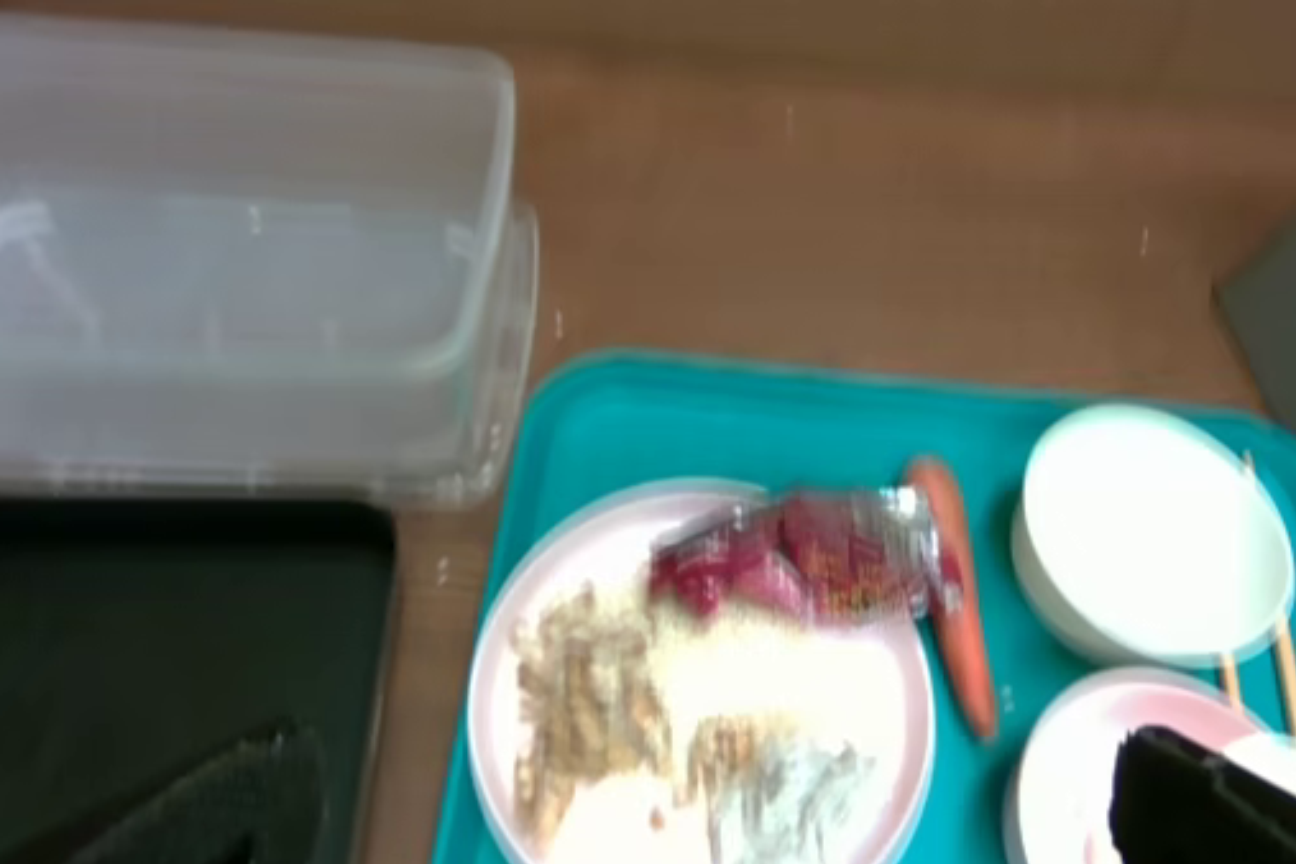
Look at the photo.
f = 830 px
Input: Is the carrot closer to the image's right edge than to its left edge?
Output: yes
Input: To back away from the carrot, should the gripper move toward the left or right side of the image?
Output: left
